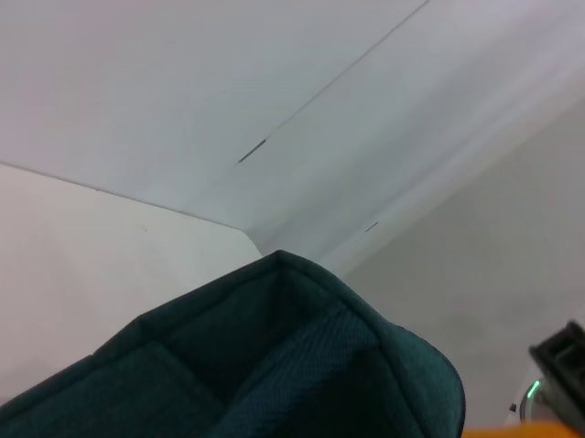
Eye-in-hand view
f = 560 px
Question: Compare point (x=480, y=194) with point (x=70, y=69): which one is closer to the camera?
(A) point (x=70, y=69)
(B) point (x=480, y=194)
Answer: A

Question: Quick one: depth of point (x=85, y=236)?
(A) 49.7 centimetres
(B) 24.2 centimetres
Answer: A

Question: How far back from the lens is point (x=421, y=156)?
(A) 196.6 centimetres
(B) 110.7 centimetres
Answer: B

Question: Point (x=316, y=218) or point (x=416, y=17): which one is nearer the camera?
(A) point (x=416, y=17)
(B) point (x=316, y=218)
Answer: A

